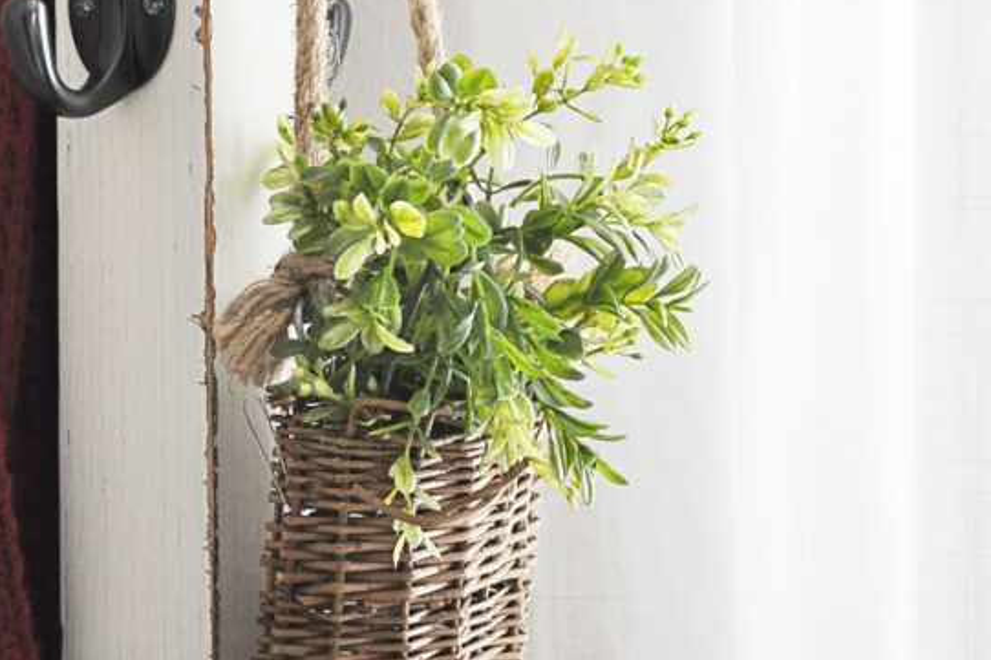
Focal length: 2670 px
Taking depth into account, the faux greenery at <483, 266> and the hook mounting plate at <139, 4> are 16 cm apart.
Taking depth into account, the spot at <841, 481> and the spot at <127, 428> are 31 cm apart.
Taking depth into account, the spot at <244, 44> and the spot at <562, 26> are 24 cm apart.
